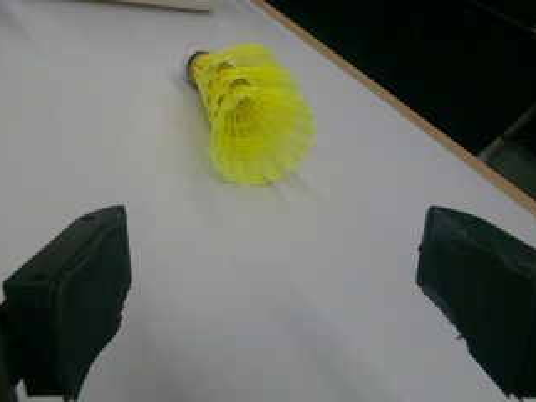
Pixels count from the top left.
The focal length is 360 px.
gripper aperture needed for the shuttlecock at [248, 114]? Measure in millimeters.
~56 millimeters
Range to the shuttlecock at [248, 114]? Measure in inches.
~9.7 inches
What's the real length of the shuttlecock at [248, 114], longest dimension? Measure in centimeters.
~9.3 centimeters
